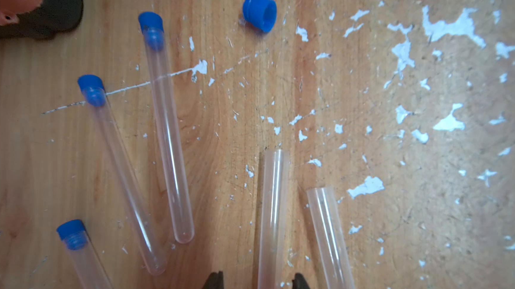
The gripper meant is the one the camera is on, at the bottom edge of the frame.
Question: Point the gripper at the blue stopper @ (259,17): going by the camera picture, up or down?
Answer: Up

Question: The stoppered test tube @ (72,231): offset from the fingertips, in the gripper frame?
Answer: 15.4 cm left, then 2.7 cm down, then 6.2 cm forward

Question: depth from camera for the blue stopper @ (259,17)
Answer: About 12.8 cm

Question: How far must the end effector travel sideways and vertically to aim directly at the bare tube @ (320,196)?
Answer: 3.6 cm right, then 2.2 cm up

